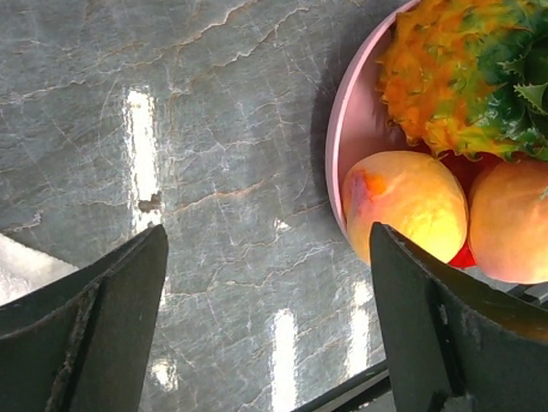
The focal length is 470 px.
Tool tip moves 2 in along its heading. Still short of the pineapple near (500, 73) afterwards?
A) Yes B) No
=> A)
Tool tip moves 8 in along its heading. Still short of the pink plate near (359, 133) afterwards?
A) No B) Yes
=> A)
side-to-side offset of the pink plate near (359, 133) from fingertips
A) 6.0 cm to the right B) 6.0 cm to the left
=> A)
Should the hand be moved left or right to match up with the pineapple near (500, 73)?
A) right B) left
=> A)
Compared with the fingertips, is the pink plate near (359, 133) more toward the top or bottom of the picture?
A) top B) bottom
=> A)
